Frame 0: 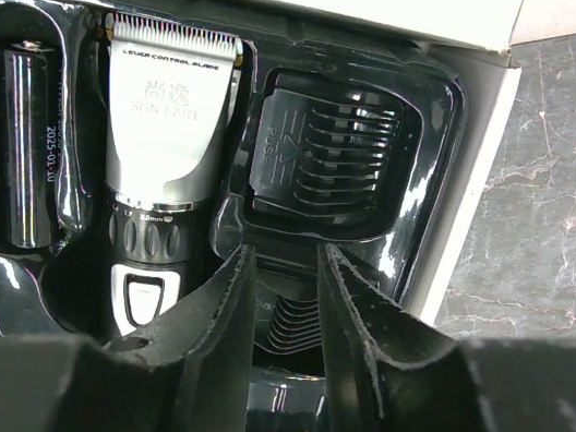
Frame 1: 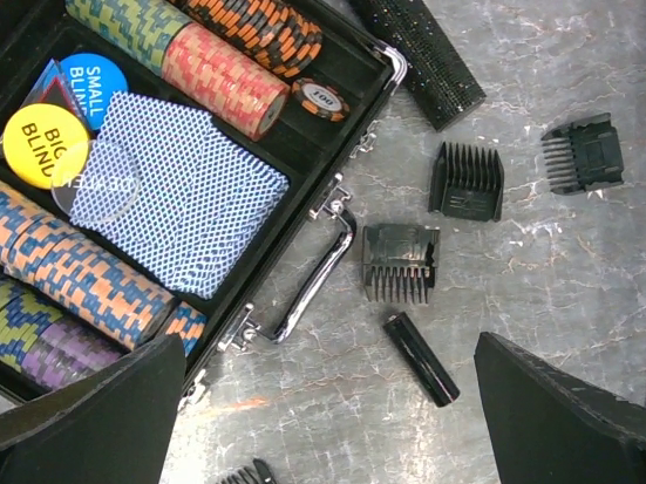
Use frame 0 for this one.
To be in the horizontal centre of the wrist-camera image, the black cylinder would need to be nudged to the right.
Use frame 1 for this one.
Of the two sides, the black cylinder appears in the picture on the right.
